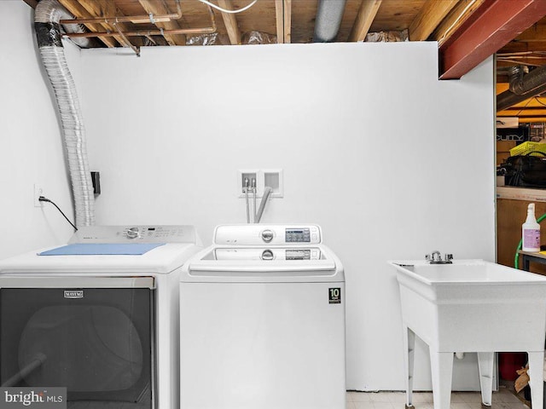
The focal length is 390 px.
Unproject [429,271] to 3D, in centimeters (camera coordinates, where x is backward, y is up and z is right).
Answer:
(-238, -40, 95)

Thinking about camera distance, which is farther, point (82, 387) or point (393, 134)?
point (393, 134)

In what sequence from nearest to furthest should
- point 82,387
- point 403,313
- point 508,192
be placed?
1. point 82,387
2. point 403,313
3. point 508,192

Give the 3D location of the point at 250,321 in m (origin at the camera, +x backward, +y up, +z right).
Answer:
(-1.74, -0.52, -0.10)

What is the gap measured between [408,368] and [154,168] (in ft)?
6.71

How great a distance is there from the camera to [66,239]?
248 centimetres

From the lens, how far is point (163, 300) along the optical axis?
1.75 meters

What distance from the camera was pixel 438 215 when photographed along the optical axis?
257 cm

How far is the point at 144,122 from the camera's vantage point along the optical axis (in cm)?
265

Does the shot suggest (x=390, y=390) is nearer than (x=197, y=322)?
No

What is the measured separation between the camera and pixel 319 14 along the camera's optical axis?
230 centimetres

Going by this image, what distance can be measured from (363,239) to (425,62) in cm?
122

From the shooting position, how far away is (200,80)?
2.63 m

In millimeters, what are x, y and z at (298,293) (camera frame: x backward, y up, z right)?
(-1729, -391, 110)

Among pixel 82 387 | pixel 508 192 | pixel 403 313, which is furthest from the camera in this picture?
pixel 508 192

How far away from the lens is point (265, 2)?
7.97 ft

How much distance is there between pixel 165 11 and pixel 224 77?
524 mm

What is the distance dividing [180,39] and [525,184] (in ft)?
8.88

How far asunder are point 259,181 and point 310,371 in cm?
128

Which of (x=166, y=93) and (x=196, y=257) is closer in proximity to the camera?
(x=196, y=257)

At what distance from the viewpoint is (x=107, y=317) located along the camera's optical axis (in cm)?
175

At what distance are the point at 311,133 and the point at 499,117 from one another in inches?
116

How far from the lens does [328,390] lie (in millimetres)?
1722
